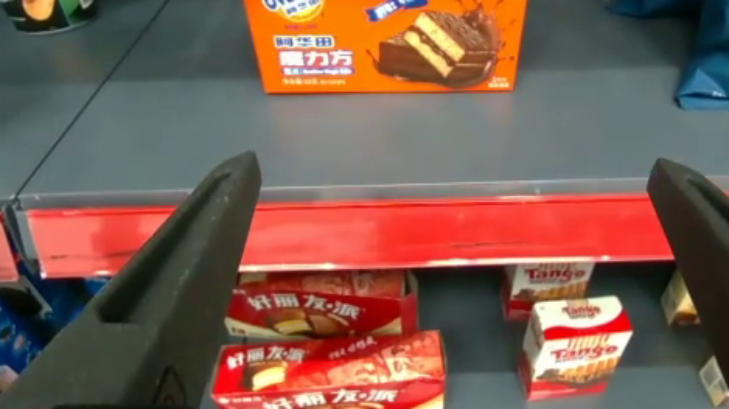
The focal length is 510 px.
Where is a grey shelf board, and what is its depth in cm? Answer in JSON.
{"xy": [571, 134], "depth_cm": 34.6}
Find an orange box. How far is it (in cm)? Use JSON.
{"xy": [384, 5], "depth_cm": 34.5}
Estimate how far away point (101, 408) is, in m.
0.061
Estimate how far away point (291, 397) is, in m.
0.550
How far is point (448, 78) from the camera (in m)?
0.382
